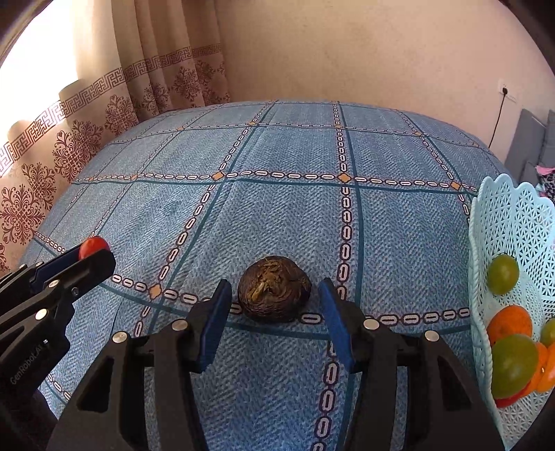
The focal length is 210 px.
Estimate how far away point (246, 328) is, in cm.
11.6
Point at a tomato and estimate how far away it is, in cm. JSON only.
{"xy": [93, 245], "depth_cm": 10.1}
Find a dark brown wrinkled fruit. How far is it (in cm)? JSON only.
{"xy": [274, 290], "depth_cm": 10.6}
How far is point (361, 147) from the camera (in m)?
0.22
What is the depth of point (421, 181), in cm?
17.4
